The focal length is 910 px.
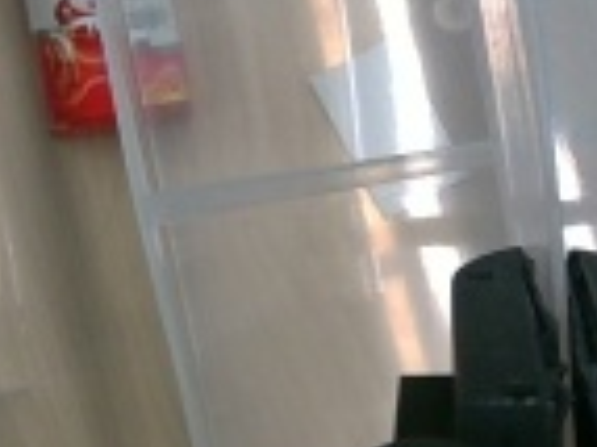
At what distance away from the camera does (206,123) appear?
11.44 inches

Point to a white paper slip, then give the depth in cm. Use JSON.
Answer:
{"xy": [377, 89], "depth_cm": 29.5}

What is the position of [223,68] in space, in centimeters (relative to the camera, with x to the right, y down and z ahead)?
(-2.2, -4.8, 29.3)

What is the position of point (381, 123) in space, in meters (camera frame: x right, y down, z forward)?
(0.028, -0.032, 0.294)

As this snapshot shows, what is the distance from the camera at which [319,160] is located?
0.292 metres

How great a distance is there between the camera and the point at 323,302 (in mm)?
286

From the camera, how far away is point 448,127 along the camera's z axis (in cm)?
29.3

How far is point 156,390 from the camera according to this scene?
29.1 cm

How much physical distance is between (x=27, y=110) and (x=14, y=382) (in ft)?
0.270

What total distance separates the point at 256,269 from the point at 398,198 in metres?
0.050

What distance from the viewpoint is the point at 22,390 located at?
0.288 m

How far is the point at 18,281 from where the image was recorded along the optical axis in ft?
0.957

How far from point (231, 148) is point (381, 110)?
4.9cm

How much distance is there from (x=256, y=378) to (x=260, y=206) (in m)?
0.053

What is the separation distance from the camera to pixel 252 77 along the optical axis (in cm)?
29.4
